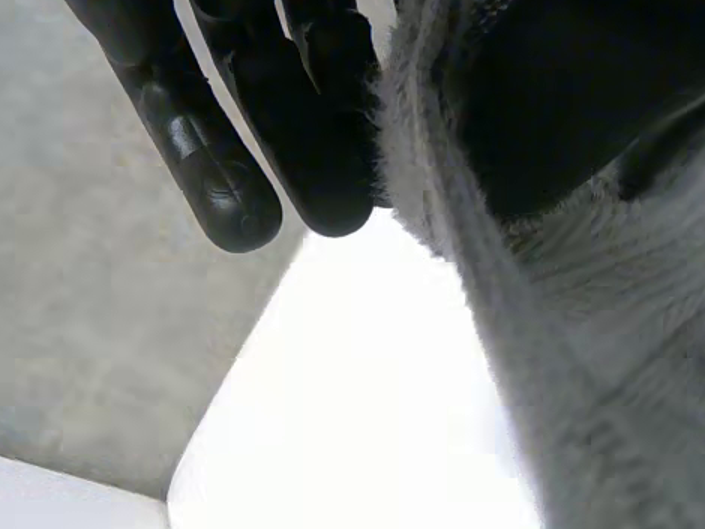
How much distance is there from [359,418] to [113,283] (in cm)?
36.3

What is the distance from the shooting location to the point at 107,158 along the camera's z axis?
2.146 ft

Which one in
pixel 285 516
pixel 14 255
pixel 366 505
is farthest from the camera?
pixel 14 255

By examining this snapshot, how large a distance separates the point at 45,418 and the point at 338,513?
41.9cm

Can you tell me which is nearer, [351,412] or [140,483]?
[351,412]

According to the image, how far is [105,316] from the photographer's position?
688 mm

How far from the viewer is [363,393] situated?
0.481 metres

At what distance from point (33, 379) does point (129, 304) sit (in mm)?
125

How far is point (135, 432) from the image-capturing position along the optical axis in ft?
2.384

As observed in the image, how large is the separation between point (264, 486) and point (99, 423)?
0.273 meters

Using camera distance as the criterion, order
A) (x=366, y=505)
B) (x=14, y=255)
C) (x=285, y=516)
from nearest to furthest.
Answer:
(x=366, y=505) → (x=285, y=516) → (x=14, y=255)

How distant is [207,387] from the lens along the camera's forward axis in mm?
747

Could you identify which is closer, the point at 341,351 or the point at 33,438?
the point at 341,351

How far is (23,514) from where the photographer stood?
606mm

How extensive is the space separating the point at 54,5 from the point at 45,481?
0.502 m

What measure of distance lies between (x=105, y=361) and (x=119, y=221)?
0.163 metres

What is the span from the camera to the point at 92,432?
2.323 feet

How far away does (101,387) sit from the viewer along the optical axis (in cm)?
70.2

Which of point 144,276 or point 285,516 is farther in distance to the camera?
point 144,276

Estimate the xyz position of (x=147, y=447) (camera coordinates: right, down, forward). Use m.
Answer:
(-0.245, 0.220, 0.736)

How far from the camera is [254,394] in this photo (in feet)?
2.150

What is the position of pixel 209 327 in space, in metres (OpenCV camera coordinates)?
(-0.172, 0.076, 0.734)

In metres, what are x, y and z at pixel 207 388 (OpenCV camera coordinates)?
(-0.177, 0.153, 0.748)
